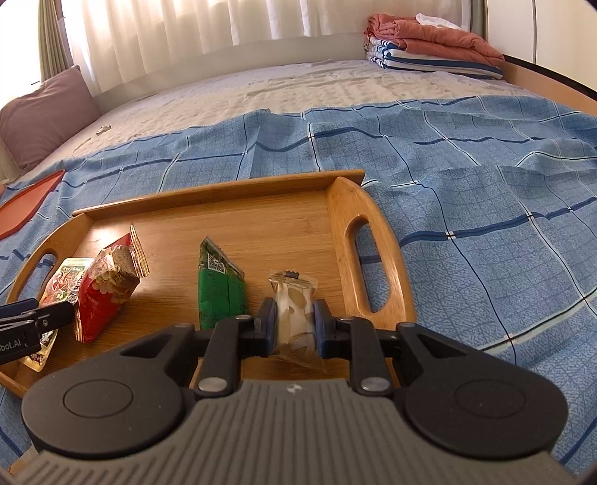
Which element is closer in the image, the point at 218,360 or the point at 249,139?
the point at 218,360

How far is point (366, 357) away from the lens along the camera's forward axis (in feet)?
0.227

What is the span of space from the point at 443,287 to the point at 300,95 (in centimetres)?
63.4

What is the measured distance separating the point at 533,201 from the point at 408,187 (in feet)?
0.528

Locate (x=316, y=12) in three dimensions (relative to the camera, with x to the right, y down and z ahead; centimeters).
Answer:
(9.9, -105.3, 98.6)

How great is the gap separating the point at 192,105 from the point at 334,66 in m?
0.651

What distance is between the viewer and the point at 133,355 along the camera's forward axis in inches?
2.67

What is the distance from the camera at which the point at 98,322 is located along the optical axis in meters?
0.164

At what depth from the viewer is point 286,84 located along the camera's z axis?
30.42 inches

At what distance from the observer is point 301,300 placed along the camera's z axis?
0.126m

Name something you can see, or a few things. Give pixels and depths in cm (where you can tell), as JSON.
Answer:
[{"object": "wooden tray", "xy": [238, 231], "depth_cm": 24.7}, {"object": "red snack bag", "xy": [108, 287], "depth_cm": 16.5}, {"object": "green pea packet", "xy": [220, 294], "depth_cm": 15.8}, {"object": "gold pouch", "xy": [63, 287]}, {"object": "clear wrapped snack", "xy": [294, 309]}, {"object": "red plastic lid", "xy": [26, 201]}]

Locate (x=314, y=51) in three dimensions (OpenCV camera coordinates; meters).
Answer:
(0.095, -0.923, 1.157)

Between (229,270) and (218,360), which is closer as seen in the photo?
(218,360)

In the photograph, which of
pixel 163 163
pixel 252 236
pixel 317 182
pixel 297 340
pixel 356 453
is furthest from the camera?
pixel 163 163

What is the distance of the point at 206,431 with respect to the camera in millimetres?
41

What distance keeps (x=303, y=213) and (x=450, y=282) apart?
142 mm

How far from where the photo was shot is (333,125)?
13.92 inches

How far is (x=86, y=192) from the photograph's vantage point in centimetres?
37.7
